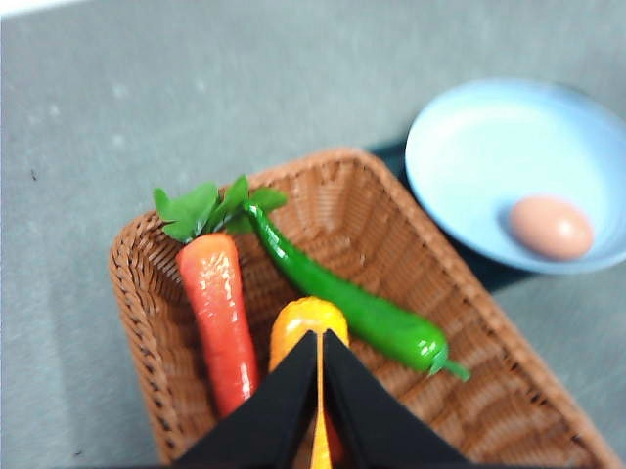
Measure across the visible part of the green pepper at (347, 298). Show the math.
Actual span ≈ 16.0 cm
Edge pixels: (258, 238), (468, 379)
Span in the image = √((468 − 258)² + (379 − 238)²) = 253 px
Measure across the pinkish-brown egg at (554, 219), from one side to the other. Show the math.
Actual span ≈ 4.5 cm
Edge pixels: (538, 252), (564, 202)
Span in the image = √((564 − 538)² + (252 − 202)²) = 56 px
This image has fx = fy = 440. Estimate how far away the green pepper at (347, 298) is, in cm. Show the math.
Distance = focal length × actual span ÷ span in the image = 440 × 16.0 ÷ 253 = 27.8 cm
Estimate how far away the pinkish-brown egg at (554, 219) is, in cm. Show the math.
Distance = focal length × actual span ÷ span in the image = 440 × 4.5 ÷ 56 = 35.4 cm
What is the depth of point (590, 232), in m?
0.34
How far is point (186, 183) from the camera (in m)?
0.40
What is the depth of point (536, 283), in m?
0.35
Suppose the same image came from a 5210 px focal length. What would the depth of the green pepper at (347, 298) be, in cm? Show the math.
Distance = focal length × actual span ÷ span in the image = 5210 × 16.0 ÷ 253 = 329.5 cm
